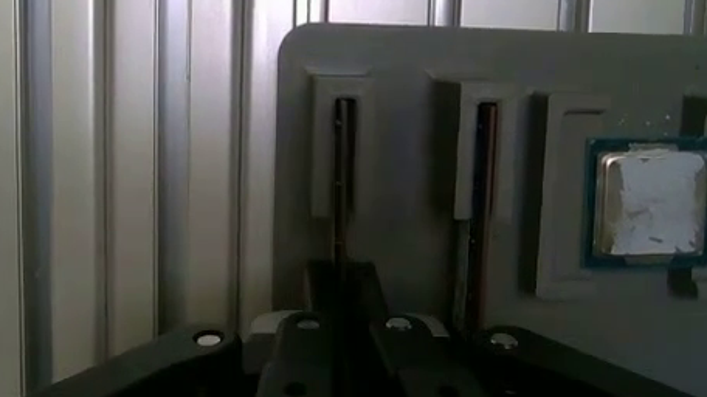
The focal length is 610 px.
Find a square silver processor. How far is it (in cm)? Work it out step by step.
Location: (651, 199)
Opposite edges: (648, 262), (654, 144)
Apparent span = sqrt((654 - 648)^2 + (262 - 144)^2) = 118 px
Real span ≈ 3.3 cm
Depth = focal length * real span / apparent span = 610 * 3.3 / 118 = 17.1 cm
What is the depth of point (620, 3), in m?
0.18
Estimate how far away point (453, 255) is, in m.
0.17
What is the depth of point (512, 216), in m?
0.18
